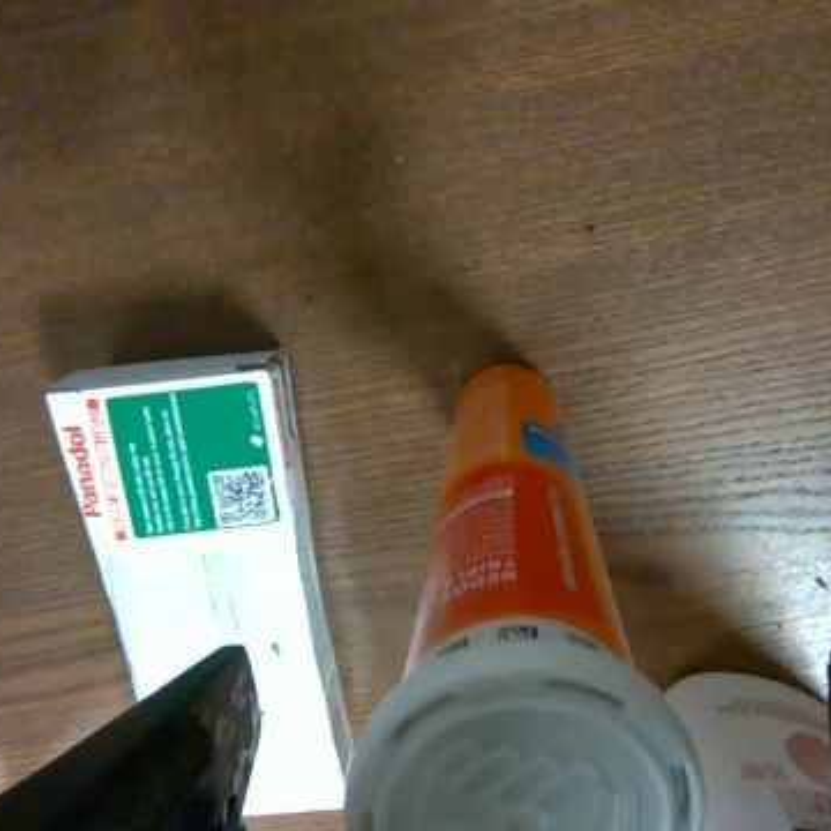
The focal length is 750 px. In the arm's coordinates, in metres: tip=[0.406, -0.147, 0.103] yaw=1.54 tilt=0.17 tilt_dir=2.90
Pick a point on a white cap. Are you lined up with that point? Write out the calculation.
White cap: at (527, 739)
Where the gripper would land: (499, 437)
Offset right in the picture: about 0.001 m
Offset up in the picture: about 0.013 m, after correcting for the viewing angle (in raw pixels, the point is below the landing spot)
Picture right, in the arm's axes = (cos(yaw), sin(yaw)) = (cos(1.54), sin(1.54)) = (0.031, 1.000)
Picture up, in the arm's axes = (-sin(yaw), cos(yaw)) = (-1.000, 0.031)
Move = offset right * picture right + offset up * picture up = 0.001 * (0.031, 1.000) + 0.013 * (-1.000, 0.031) = (-0.013, 0.001) m
Goal = tip + move = (0.406, -0.147) + (-0.013, 0.001) = (0.393, -0.146) m
Distance to move = sqrt((-0.013)^2 + 0.001^2) = 0.013 m
Lined up (within 0.02 m)? 0.013 < 0.02, so yes
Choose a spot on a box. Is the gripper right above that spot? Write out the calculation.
Box: at (178, 430)
Where the gripper would land: (499, 437)
Offset right in the picture: about -0.073 m
Offset up in the picture: about 0.011 m
Picture right, in the arm's axes = (cos(yaw), sin(yaw)) = (cos(1.54), sin(1.54)) = (0.031, 1.000)
Picture up, in the arm's axes = (-sin(yaw), cos(yaw)) = (-1.000, 0.031)
Move = offset right * picture right + offset up * picture up = -0.073 * (0.031, 1.000) + 0.011 * (-1.000, 0.031) = (-0.013, -0.073) m
Goal = tip + move = (0.406, -0.147) + (-0.013, -0.073) = (0.393, -0.220) m
Distance to move = sqrt((-0.013)^2 + (-0.073)^2) = 0.074 m
Lined up (within 0.02 m)? 0.074 >= 0.02, so no
